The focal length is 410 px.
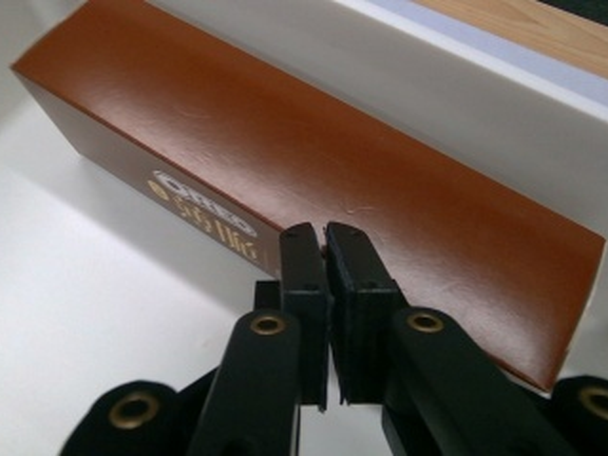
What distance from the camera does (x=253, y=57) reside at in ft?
0.46

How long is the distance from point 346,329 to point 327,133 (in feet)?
0.24

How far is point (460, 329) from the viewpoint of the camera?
0.07 meters

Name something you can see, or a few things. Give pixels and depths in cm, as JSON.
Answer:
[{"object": "long brown cardboard box", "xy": [310, 181], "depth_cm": 12.4}]

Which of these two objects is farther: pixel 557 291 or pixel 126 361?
pixel 126 361

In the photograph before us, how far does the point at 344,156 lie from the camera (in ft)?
0.42

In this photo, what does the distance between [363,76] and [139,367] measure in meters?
0.13

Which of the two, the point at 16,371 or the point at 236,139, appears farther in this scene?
the point at 16,371

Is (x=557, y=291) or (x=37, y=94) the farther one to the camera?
(x=37, y=94)

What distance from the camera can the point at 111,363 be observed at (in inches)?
5.98

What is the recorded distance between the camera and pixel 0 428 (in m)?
0.14

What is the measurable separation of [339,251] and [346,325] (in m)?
0.02

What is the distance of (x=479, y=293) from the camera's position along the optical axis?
0.365ft

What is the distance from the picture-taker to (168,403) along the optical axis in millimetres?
56

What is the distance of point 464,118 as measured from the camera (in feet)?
0.41

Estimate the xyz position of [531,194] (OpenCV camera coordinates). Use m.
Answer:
(0.072, -0.011, 0.134)

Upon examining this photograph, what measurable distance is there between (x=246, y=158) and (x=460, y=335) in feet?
0.27

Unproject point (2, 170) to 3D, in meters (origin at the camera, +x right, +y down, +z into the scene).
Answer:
(-0.136, -0.026, 0.179)
